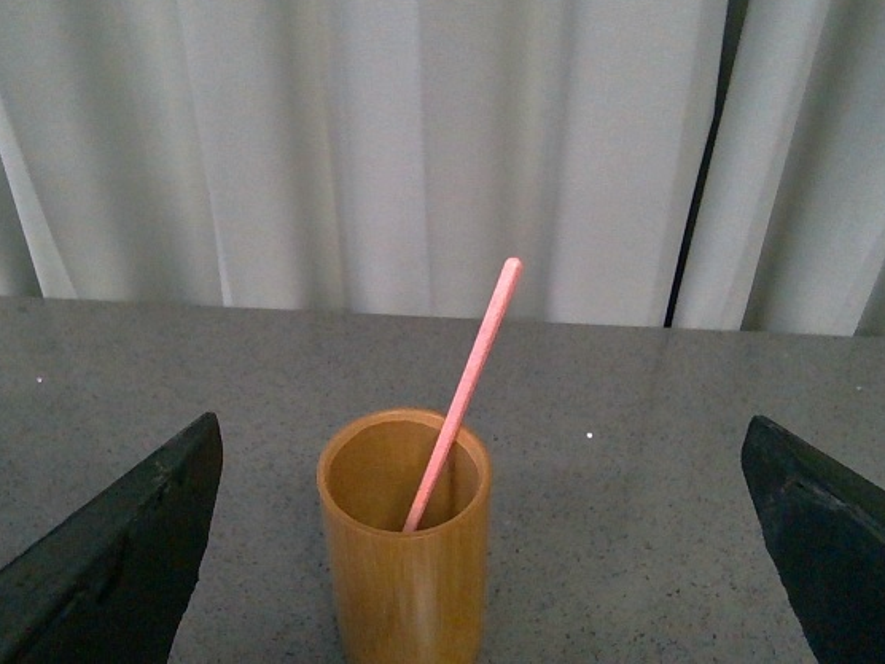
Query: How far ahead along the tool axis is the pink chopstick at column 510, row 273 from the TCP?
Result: Around 7.1 in forward.
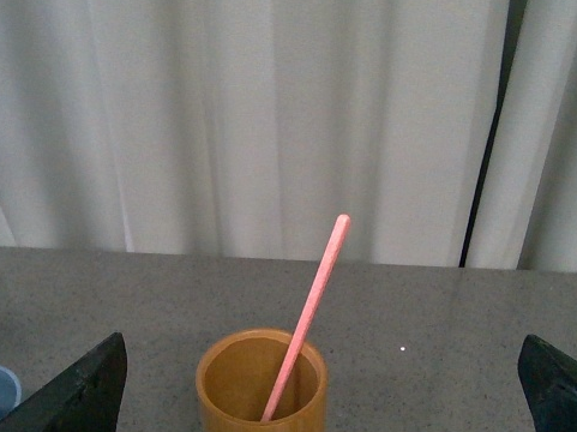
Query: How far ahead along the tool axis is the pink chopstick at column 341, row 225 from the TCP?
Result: Around 6.5 in forward.
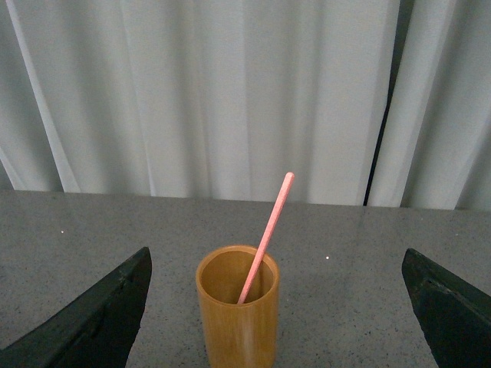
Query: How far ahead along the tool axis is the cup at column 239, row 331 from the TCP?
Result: Around 3.8 in forward.
